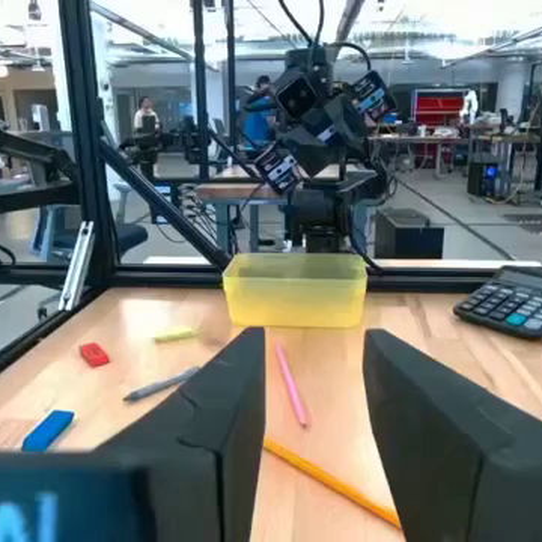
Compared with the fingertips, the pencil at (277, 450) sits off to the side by 10mm to the left.
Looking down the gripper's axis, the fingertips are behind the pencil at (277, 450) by 213mm.
